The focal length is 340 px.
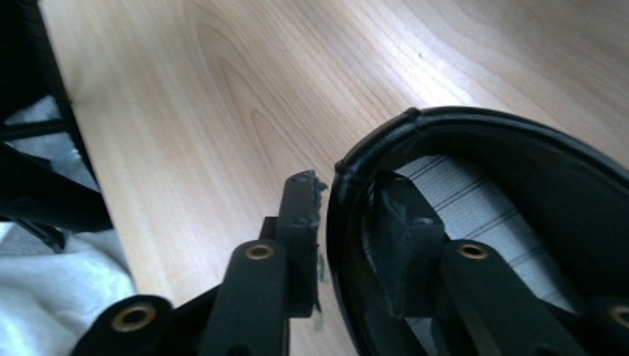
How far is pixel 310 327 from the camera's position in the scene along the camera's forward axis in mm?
172

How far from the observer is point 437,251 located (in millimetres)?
74

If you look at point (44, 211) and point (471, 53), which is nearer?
point (471, 53)

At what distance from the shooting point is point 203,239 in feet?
0.675

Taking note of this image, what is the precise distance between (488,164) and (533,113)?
0.035 metres

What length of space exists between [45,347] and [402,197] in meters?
0.239

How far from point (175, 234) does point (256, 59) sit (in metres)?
0.124

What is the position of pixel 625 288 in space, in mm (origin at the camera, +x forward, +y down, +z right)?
(111, 37, 104)

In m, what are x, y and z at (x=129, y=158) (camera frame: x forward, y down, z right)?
(0.242, -0.014, -0.132)

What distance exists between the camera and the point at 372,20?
19.6 centimetres

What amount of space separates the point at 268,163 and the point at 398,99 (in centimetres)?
8.2

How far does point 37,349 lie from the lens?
201 millimetres

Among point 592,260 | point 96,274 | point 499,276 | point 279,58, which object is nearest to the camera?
point 499,276

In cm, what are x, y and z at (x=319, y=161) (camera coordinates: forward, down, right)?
(18.9, -0.9, 0.3)

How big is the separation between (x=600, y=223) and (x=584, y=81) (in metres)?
0.082

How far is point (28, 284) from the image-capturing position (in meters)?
0.240

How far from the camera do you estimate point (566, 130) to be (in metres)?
0.150

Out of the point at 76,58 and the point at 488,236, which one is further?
the point at 76,58

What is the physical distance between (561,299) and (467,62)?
11.7 centimetres

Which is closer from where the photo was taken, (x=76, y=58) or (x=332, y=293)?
(x=332, y=293)

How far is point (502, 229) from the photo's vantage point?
0.499 feet

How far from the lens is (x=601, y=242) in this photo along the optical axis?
10.9cm

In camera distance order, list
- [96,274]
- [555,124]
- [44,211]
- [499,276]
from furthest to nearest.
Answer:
[44,211]
[96,274]
[555,124]
[499,276]
